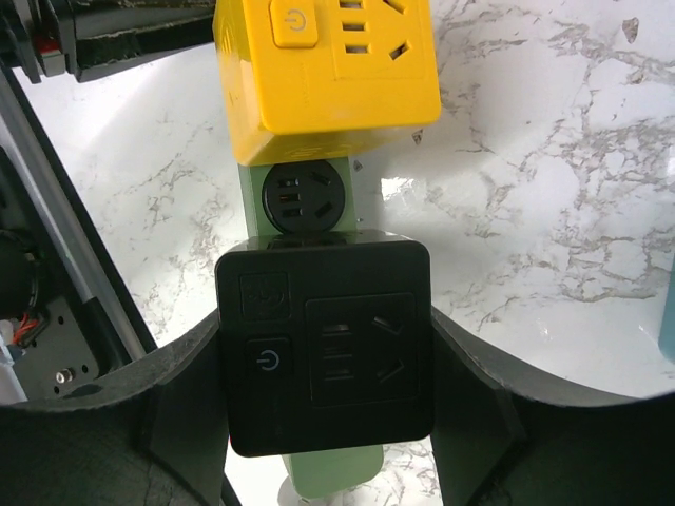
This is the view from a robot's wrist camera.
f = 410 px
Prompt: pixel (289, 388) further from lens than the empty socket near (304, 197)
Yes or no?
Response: No

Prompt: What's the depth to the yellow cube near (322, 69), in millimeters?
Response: 115 millimeters

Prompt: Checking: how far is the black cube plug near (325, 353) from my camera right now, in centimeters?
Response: 11.6 centimeters

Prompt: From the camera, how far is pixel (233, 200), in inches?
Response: 9.5 inches

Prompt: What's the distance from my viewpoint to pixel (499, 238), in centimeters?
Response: 18.7 centimeters

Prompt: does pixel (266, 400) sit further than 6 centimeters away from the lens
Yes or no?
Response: Yes

